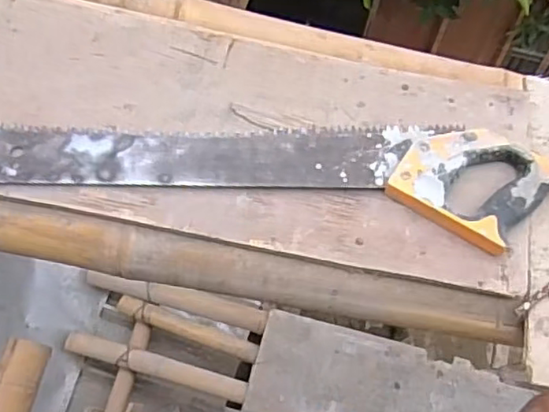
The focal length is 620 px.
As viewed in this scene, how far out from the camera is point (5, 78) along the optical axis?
61.2 cm

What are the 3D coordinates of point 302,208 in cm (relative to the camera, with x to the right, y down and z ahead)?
(2.5, 0.2, 57.1)

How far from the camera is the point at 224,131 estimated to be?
59.8cm

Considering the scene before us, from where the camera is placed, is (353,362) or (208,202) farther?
(353,362)

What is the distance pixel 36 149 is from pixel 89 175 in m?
0.058

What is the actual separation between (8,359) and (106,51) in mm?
1121

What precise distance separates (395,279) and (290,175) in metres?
0.136

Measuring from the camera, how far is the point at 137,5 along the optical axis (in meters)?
0.750

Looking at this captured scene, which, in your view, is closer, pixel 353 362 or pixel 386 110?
pixel 386 110

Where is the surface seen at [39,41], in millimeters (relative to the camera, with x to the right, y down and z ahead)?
(-233, -163, 635)

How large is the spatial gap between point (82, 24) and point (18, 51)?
2.70 inches

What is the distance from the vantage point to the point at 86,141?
0.587 meters

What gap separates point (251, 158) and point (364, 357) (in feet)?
6.159

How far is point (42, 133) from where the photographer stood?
0.590 meters

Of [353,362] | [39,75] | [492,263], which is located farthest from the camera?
[353,362]

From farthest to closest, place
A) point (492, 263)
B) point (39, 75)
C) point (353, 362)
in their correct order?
point (353, 362) → point (39, 75) → point (492, 263)

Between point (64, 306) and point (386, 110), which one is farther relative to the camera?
point (64, 306)

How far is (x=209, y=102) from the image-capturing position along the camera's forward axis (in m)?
0.618

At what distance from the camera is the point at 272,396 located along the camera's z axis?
2293 millimetres

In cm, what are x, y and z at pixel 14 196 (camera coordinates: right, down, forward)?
(-23.2, -0.8, 57.1)

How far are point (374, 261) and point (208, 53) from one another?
0.901 feet

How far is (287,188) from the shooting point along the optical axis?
1.898ft

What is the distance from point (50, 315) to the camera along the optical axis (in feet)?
7.844
